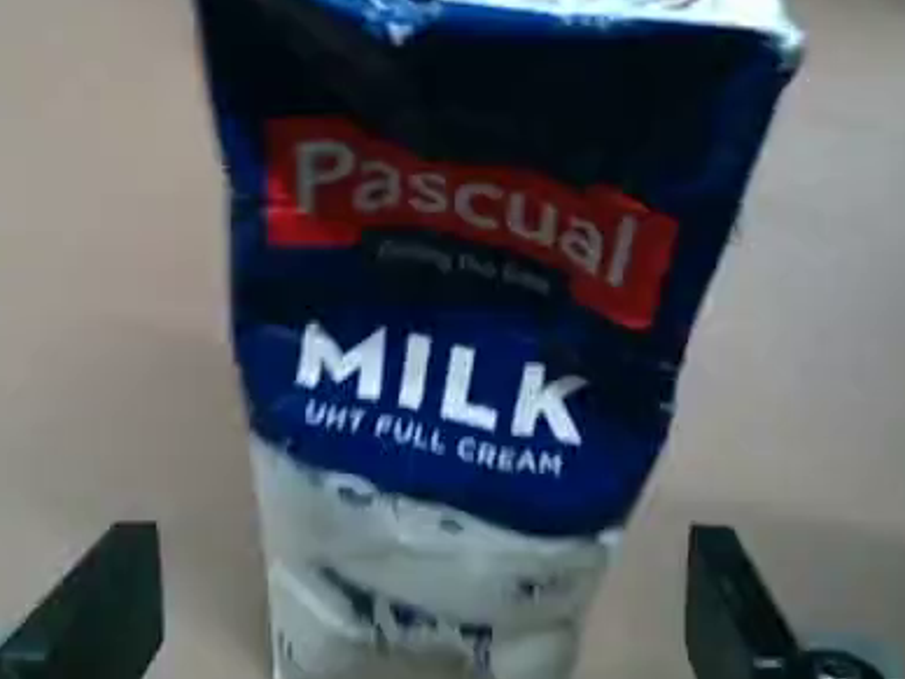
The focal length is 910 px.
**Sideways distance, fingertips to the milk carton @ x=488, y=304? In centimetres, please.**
1.0 to the right

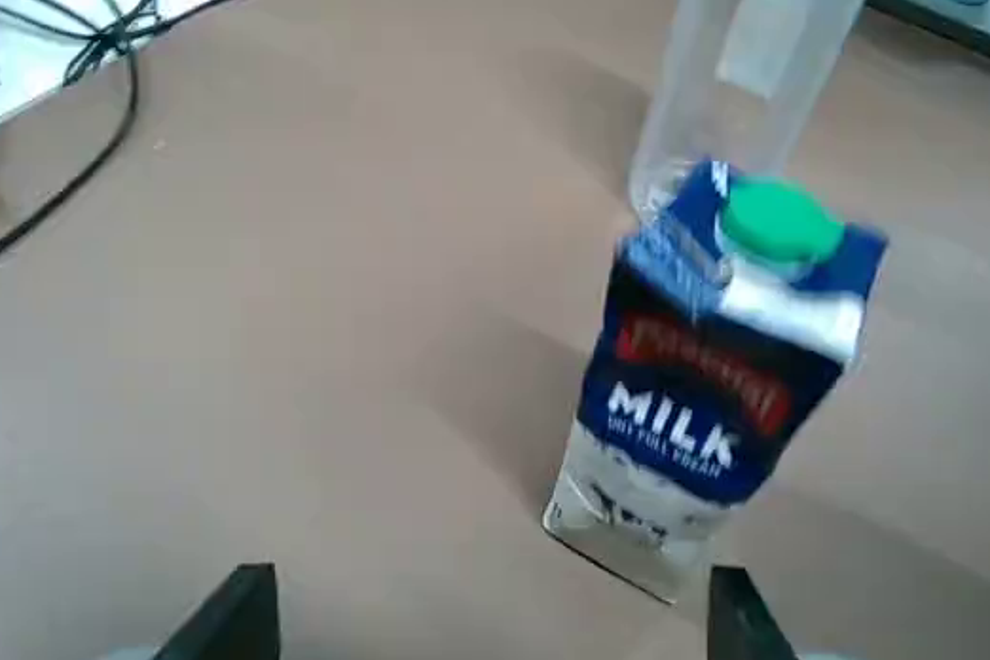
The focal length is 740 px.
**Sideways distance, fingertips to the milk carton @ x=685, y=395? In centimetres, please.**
5.3 to the right

